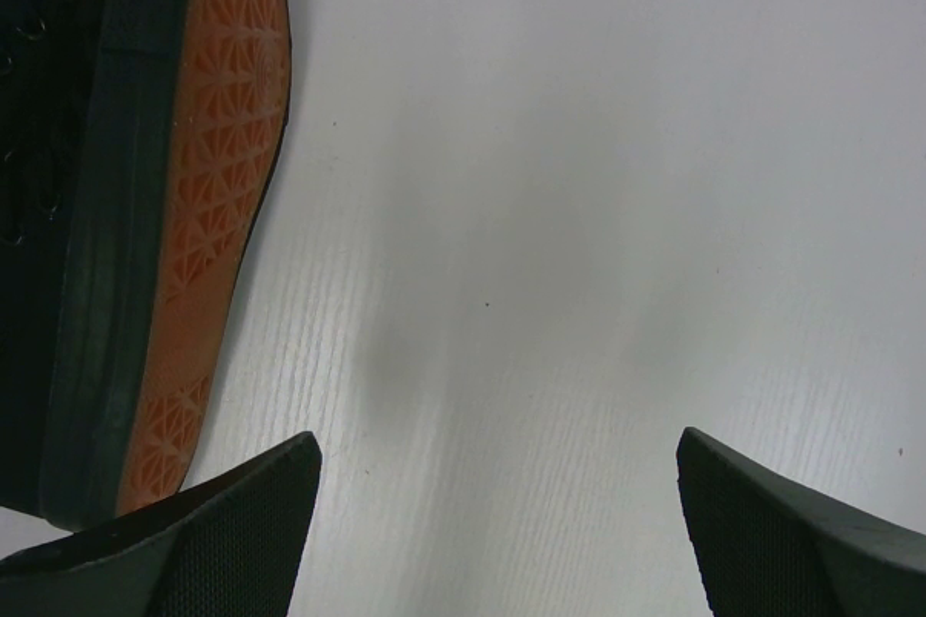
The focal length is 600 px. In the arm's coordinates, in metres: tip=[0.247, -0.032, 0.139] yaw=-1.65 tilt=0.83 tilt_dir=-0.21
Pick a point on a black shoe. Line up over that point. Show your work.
Black shoe: pixel (145, 105)
Where the gripper would land: (455, 393)
Offset right in the image ~ -0.094 m
Offset up in the image ~ 0.092 m
Image right, in the arm's axes = (cos(yaw), sin(yaw)) = (cos(-1.65), sin(-1.65)) = (-0.079, -0.997)
Image up, in the arm's axes = (-sin(yaw), cos(yaw)) = (0.997, -0.079)
Move = offset right * image right + offset up * image up = -0.094 * (-0.079, -0.997) + 0.092 * (0.997, -0.079) = (0.099, 0.086) m
New position = tip + move = (0.247, -0.032) + (0.099, 0.086) = (0.346, 0.054) m
Length of the move = sqrt(0.099**2 + 0.086**2) = 0.131 m
Lined up already (within 0.02 m)? 0.131 >= 0.02, so no
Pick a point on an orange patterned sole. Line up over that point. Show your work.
Orange patterned sole: pixel (234, 74)
Where the gripper would land: (455, 393)
Offset right in the image ~ -0.076 m
Offset up in the image ~ 0.112 m
Image right, in the arm's axes = (cos(yaw), sin(yaw)) = (cos(-1.65), sin(-1.65)) = (-0.079, -0.997)
Image up, in the arm's axes = (-sin(yaw), cos(yaw)) = (0.997, -0.079)
Move = offset right * image right + offset up * image up = -0.076 * (-0.079, -0.997) + 0.112 * (0.997, -0.079) = (0.118, 0.067) m
New position = tip + move = (0.247, -0.032) + (0.118, 0.067) = (0.365, 0.035) m
Length of the move = sqrt(0.118**2 + 0.067**2) = 0.136 m
Lined up already (within 0.02 m)? 0.136 >= 0.02, so no
